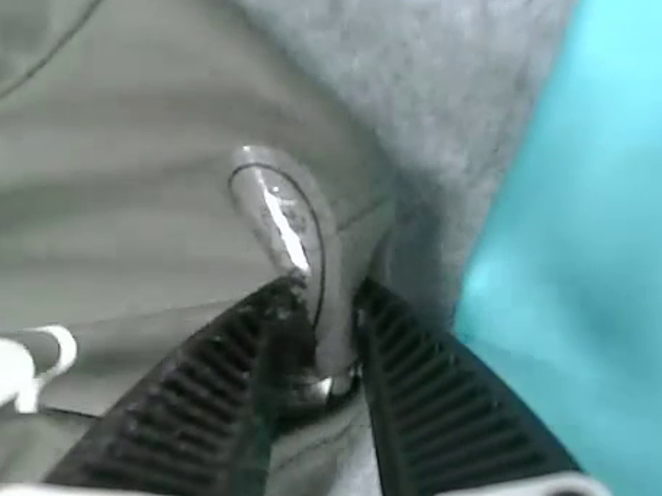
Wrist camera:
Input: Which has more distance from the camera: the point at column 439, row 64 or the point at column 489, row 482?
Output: the point at column 439, row 64
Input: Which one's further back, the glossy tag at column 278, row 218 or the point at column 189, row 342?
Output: the glossy tag at column 278, row 218
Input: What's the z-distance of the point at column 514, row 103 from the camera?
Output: 14.7 cm
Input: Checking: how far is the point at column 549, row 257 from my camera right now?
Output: 13.1 cm
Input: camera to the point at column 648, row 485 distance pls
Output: 14.2 cm
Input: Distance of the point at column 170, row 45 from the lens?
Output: 13.8 cm
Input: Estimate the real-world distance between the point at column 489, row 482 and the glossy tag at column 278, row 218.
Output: 6.9 cm
